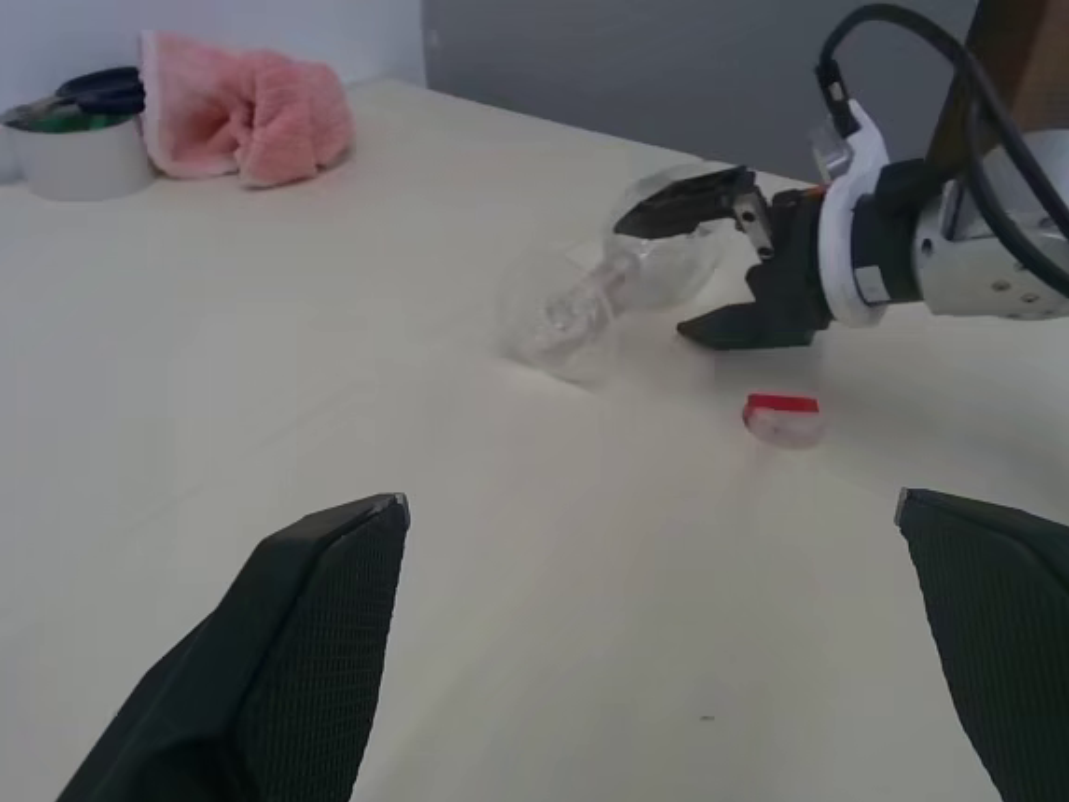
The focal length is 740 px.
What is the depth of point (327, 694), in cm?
7.3
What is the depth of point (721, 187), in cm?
32.1
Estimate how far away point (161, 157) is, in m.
0.532
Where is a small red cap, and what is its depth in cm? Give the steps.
Position in the image: (782, 414)
Edge pixels: (742, 417), (824, 425)
Size in pixels = √((824 - 742)² + (425 - 417)²) = 82 px
Actual size ≈ 4.1 cm
Depth = focal length × actual size / size in pixels = 740 × 4.1 / 82 = 37.0 cm
